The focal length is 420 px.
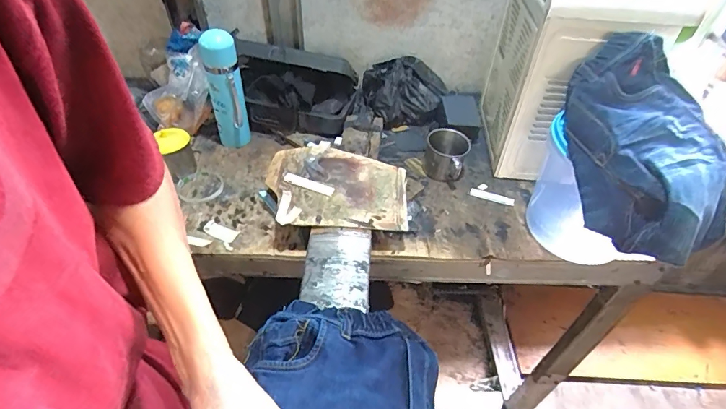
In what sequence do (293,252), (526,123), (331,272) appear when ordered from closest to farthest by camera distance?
(331,272)
(293,252)
(526,123)

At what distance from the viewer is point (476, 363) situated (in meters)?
1.447

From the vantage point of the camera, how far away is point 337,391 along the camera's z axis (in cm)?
45.5

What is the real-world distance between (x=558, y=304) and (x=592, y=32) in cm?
114.8

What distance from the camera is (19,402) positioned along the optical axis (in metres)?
0.227

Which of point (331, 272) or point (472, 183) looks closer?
point (331, 272)

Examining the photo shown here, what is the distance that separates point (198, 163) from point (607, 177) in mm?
721

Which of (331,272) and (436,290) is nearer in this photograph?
(331,272)

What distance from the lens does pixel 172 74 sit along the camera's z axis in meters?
0.943

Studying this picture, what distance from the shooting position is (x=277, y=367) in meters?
0.469

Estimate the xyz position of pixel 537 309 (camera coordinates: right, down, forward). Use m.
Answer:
(0.611, 0.368, 1.466)

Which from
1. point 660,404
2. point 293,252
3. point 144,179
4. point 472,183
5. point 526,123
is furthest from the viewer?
point 660,404

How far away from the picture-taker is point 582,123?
0.585 m

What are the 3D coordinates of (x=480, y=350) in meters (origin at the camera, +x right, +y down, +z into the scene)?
(0.421, 0.519, 1.492)

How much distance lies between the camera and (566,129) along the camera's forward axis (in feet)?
1.983

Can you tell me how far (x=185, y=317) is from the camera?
0.351 meters

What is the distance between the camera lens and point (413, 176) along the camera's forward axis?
84.3 centimetres

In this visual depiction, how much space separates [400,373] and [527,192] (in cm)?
49.2

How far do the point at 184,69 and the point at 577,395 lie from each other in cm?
150.7

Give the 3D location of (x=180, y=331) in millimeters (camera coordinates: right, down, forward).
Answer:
(-153, 106, 352)

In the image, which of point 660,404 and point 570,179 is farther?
point 660,404

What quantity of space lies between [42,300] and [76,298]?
1.22 inches

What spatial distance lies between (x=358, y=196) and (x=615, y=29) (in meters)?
0.468
